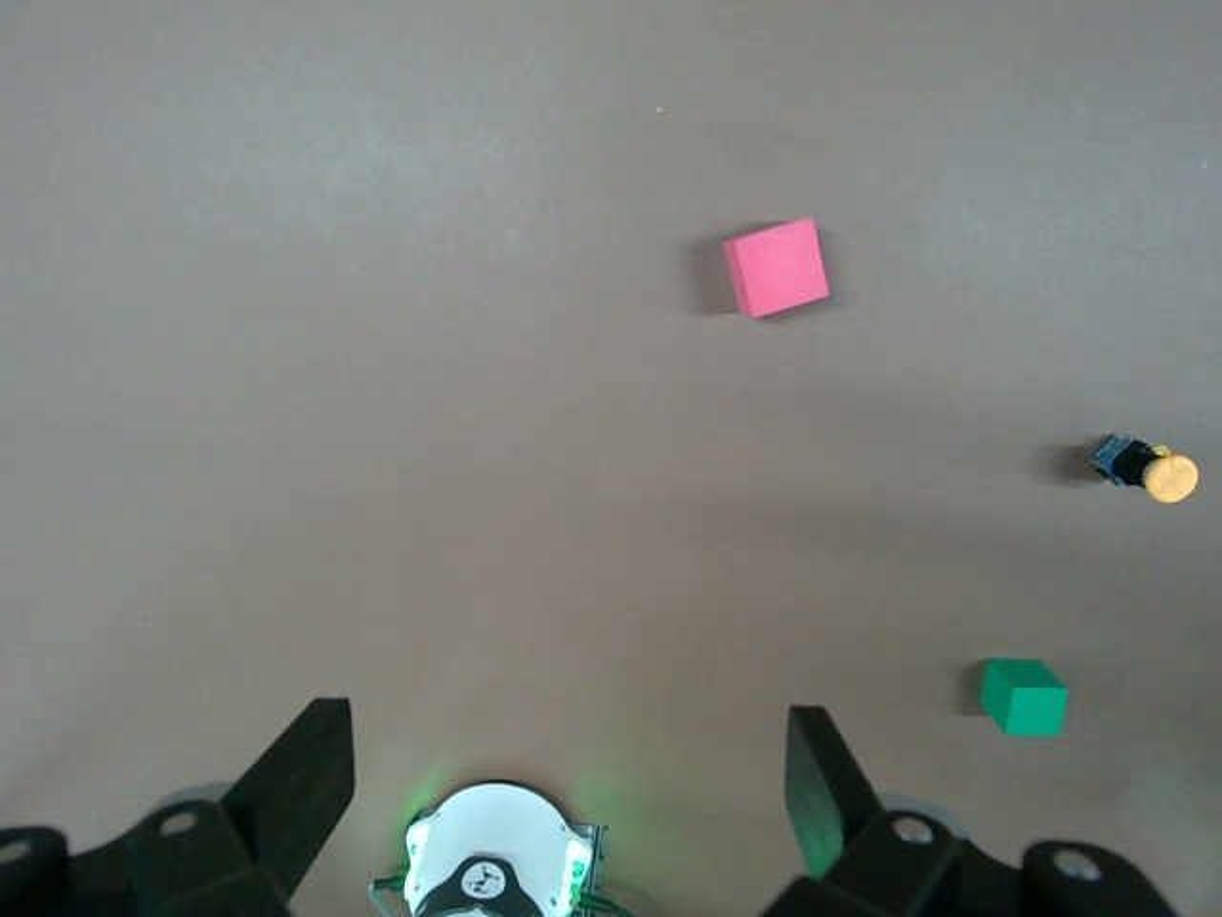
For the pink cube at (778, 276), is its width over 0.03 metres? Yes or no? yes
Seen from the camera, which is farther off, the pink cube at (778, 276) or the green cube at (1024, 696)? the green cube
